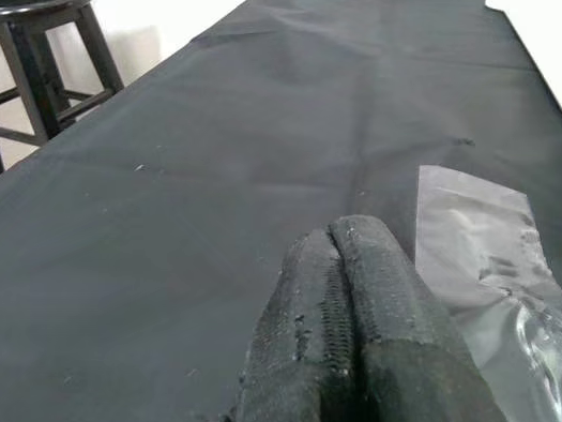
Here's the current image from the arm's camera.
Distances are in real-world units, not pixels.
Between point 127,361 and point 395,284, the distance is 5 in.
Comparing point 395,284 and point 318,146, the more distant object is point 318,146.
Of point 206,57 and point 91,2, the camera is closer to point 206,57.
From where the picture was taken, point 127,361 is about 7 in away.
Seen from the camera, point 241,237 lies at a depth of 9 in.
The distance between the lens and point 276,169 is 11 in.
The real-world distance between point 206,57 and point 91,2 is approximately 25 in.
